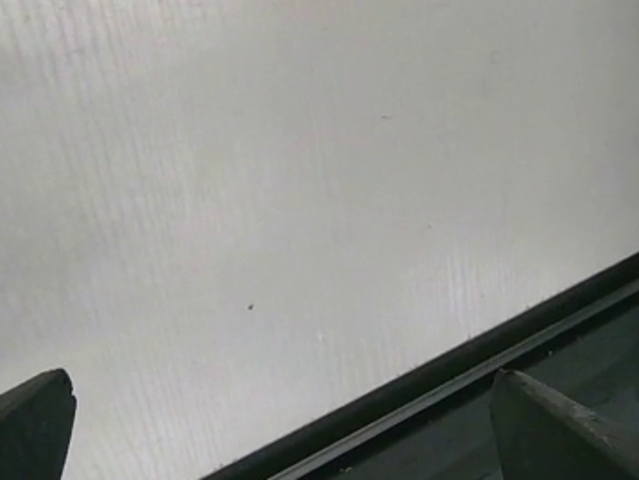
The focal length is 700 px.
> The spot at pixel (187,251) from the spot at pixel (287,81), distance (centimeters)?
7.5 centimeters.
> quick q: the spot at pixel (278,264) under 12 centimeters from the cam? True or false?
False.
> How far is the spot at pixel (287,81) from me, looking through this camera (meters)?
0.273 meters.
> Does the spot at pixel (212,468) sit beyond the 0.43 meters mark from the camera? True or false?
False.
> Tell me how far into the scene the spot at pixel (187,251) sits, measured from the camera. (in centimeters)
27.0 centimeters.
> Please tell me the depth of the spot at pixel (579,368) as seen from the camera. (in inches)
17.5 inches.
